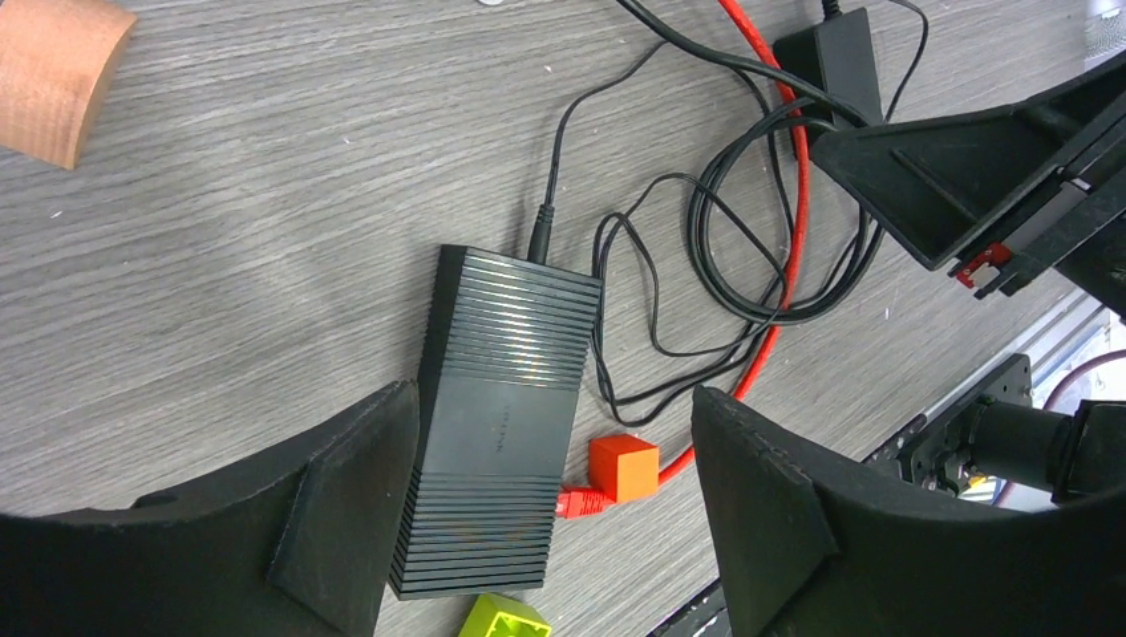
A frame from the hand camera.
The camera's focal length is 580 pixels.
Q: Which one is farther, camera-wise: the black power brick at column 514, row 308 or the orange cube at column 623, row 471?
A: the orange cube
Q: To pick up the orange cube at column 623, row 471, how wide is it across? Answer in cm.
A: 3.3 centimeters
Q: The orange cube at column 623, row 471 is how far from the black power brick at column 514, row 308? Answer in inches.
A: 3.9 inches
